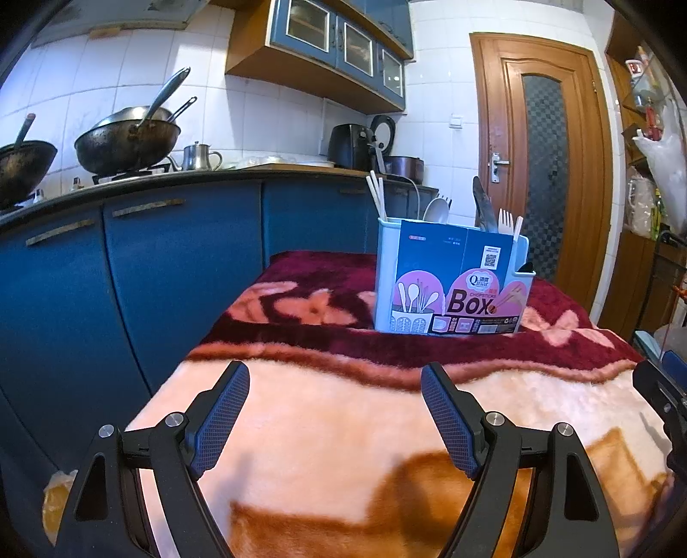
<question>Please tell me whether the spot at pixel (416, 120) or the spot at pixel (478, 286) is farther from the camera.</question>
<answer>The spot at pixel (416, 120) is the farther one.</answer>
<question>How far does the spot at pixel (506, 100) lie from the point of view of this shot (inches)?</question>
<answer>Roughly 38.4in from the viewpoint.</answer>
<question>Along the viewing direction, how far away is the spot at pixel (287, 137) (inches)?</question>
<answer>45.4in from the camera.</answer>
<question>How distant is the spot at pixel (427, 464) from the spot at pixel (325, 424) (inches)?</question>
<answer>Approximately 2.8in.</answer>
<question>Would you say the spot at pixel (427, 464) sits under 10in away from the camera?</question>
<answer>Yes.</answer>
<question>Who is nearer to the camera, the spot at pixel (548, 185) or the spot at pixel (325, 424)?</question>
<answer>That would be the spot at pixel (325, 424).</answer>
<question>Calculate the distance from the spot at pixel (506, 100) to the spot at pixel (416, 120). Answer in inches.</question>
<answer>Approximately 24.3in.</answer>
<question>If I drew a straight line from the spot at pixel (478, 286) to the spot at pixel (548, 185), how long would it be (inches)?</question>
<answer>They're about 55.9in apart.</answer>
